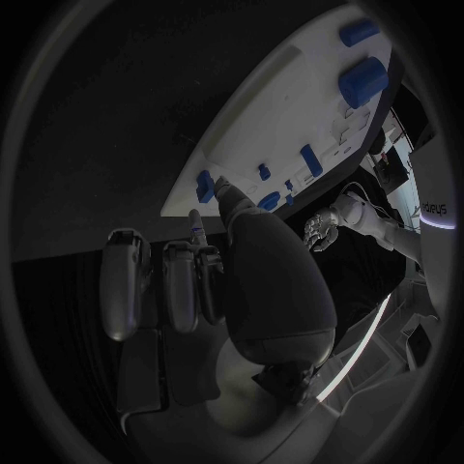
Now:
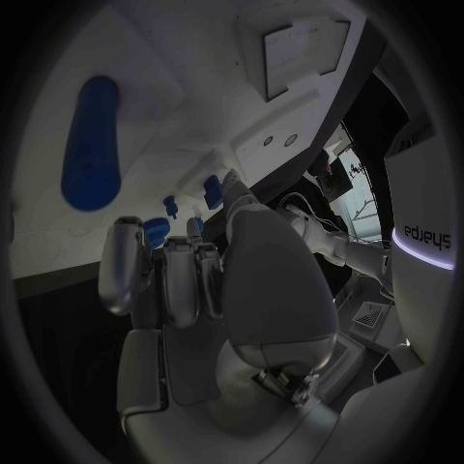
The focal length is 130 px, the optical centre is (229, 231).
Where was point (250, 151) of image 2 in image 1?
[327, 158]
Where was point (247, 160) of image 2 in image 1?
[325, 162]
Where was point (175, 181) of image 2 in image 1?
[295, 172]
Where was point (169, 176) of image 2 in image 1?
[294, 169]
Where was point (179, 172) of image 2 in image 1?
[298, 168]
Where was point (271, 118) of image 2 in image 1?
[338, 143]
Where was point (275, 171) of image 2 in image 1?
[337, 166]
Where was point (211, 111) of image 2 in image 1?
[318, 146]
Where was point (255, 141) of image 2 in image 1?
[330, 154]
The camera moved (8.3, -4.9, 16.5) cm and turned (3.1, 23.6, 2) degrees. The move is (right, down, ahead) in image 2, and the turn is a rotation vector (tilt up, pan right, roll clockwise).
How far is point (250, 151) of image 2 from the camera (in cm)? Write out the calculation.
Same point in image 1: (327, 158)
Lens distortion: too large to triangulate
Estimated depth ≈ 14.1 cm
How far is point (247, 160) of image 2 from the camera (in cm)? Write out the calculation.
Same point in image 1: (325, 162)
Lens distortion: too large to triangulate
Estimated depth ≈ 15.9 cm
